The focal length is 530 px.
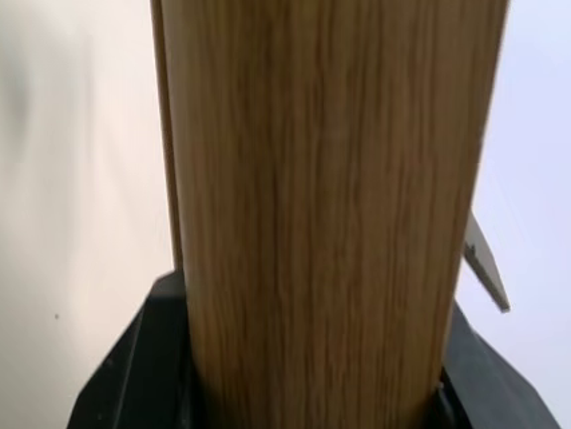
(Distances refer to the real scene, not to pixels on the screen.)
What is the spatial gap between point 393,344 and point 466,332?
1.9 cm

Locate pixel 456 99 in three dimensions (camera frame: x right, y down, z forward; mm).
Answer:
(17, -12, 56)

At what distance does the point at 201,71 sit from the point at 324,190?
1.8cm

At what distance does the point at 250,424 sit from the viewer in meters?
0.062

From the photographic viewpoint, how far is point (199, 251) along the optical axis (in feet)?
0.195

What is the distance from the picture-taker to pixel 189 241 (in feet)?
0.200

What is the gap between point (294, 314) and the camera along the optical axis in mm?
56

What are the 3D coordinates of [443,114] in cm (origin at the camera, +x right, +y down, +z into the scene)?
(1.6, -1.0, 5.6)

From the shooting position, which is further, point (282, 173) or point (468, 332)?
point (468, 332)

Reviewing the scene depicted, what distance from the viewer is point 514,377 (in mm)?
69

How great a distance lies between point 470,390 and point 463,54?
0.037 meters

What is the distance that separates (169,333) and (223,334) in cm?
1.2

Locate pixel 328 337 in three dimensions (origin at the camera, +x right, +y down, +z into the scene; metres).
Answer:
(0.005, 0.013, 0.058)

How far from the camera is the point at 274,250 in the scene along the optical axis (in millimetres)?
55

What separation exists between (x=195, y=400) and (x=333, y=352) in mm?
19

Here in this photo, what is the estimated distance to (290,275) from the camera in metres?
0.055

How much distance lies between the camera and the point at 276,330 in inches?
2.24

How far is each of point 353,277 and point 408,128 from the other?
0.053ft

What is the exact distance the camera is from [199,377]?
0.212 feet
